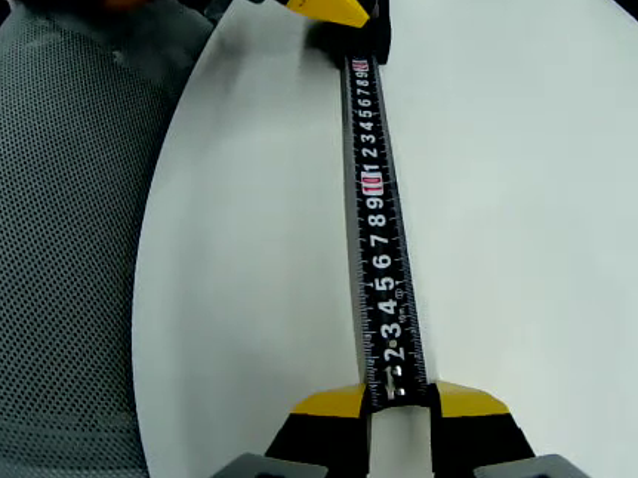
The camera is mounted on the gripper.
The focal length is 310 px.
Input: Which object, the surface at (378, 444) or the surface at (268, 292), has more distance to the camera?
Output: the surface at (268, 292)
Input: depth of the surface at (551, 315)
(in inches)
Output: around 4.5 inches
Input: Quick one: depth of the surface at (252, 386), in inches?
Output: around 5.5 inches
